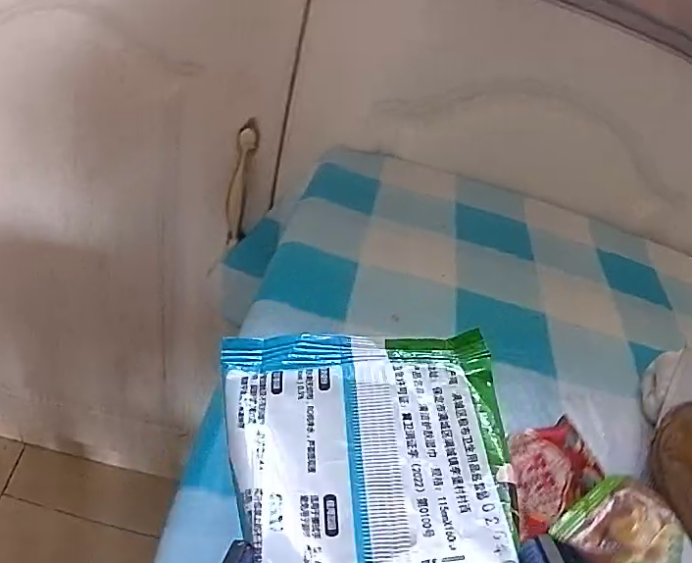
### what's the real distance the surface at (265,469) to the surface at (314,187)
around 0.29 metres

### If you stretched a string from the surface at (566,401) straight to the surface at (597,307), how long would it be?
around 0.10 metres

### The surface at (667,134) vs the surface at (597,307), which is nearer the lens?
the surface at (597,307)

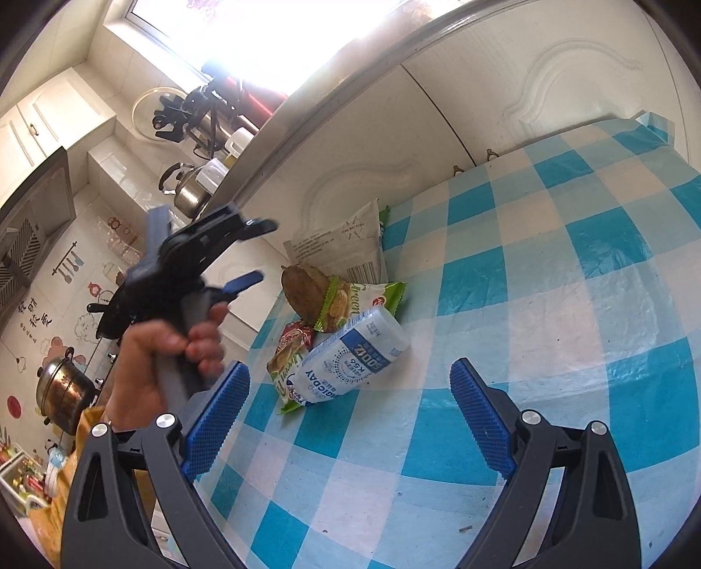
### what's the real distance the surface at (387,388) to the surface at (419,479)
around 0.07 metres

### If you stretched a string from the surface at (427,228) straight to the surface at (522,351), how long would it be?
around 0.18 metres

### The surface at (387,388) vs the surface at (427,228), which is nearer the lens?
the surface at (387,388)

